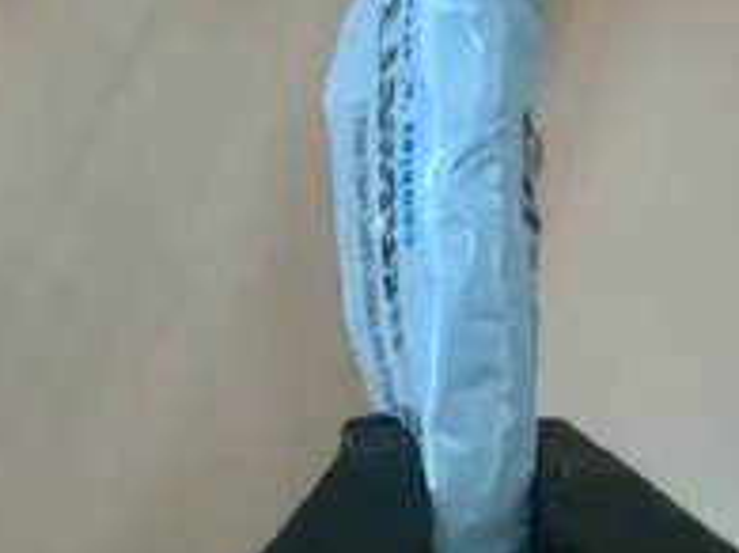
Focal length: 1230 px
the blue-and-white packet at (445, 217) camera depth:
93 mm
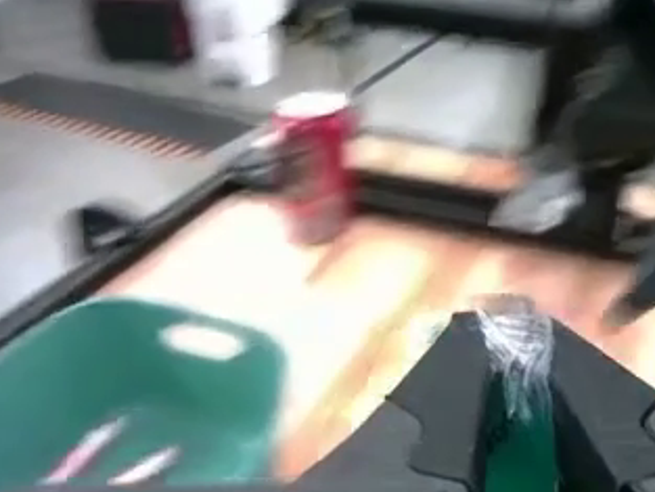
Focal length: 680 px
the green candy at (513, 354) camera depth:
88 mm
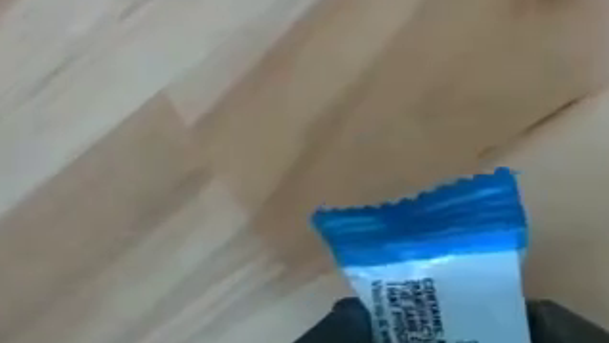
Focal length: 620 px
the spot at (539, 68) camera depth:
92 mm
